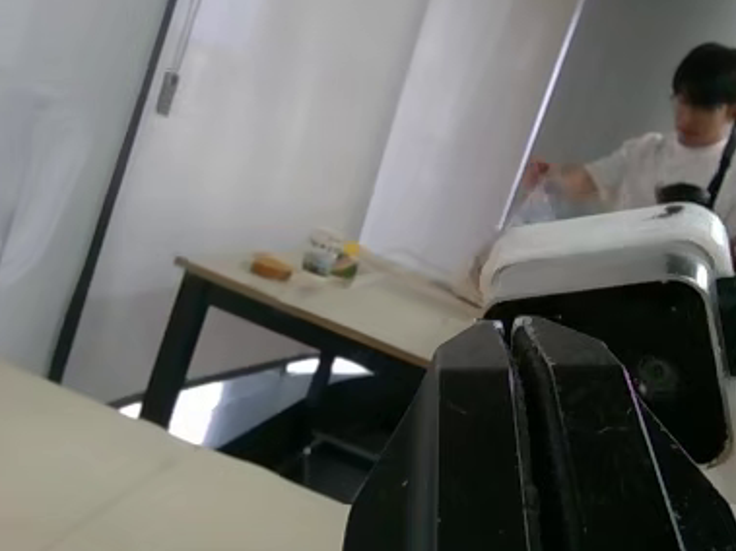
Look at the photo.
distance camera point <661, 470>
Approximately 0.063m.
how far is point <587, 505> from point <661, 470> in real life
My estimate is 0.008m.
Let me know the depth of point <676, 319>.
Its depth is about 0.132m.
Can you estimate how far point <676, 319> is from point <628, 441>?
Around 0.075m, point to point.
